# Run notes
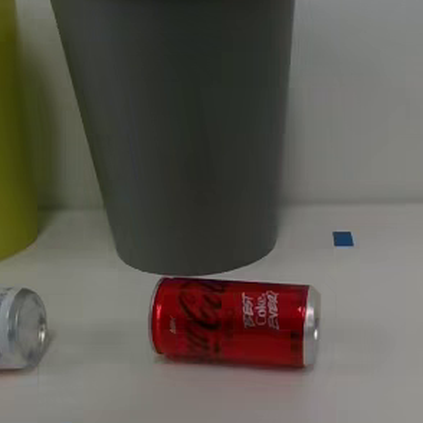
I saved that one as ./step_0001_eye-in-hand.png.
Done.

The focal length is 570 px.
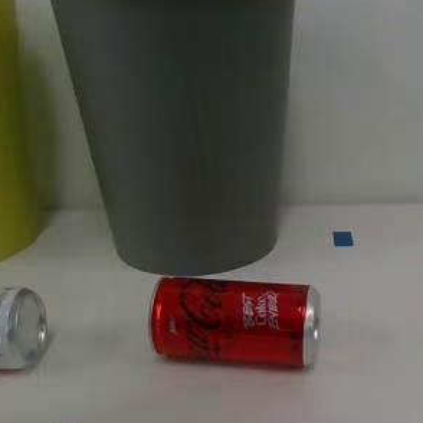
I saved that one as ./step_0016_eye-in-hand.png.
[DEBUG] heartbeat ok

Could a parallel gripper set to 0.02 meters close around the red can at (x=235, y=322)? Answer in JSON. {"estimate": false}
